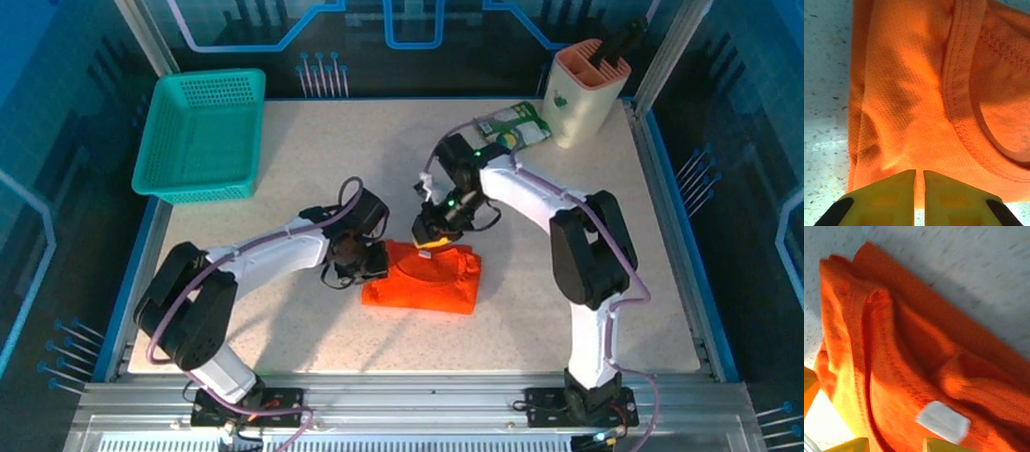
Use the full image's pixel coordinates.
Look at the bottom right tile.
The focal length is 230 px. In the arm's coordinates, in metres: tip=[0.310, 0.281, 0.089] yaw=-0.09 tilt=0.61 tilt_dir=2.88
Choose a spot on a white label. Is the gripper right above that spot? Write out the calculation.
White label: pixel (943, 421)
Going straight down, the gripper lands at: (929, 413)
Gap right in the image ≈ 0.006 m
Gap up in the image ≈ -0.003 m
Image right, in the arm's axes = (cos(yaw), sin(yaw)) = (cos(-0.09), sin(-0.09)) = (0.996, -0.090)
Image up, in the arm's axes = (-sin(yaw), cos(yaw)) = (0.090, 0.996)
Move = gap right × image right + gap up × image up = 0.006 × (0.996, -0.090) + (-0.003) × (0.090, 0.996) = (0.006, -0.004) m
New position = tip + move = (0.310, 0.281) + (0.006, -0.004) = (0.316, 0.277) m
Distance to move = √(0.006² + (-0.004)²) = 0.007 m
Lined up (within 0.02 m)? 0.007 < 0.02, so yes
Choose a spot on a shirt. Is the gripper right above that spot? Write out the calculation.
Shirt: pixel (903, 357)
Going straight down, the gripper lands at: (929, 413)
Gap right in the image ≈ -0.022 m
Gap up in the image ≈ 0.024 m
Image right, in the arm's axes = (cos(yaw), sin(yaw)) = (cos(-0.09), sin(-0.09)) = (0.996, -0.090)
Image up, in the arm's axes = (-sin(yaw), cos(yaw)) = (0.090, 0.996)
Move = gap right × image right + gap up × image up = -0.022 × (0.996, -0.090) + 0.024 × (0.090, 0.996) = (-0.020, 0.026) m
New position = tip + move = (0.310, 0.281) + (-0.020, 0.026) = (0.290, 0.307) m
Distance to move = √((-0.020)² + 0.026²) = 0.033 m
Lined up (within 0.02 m)? 0.033 ≥ 0.02, so no
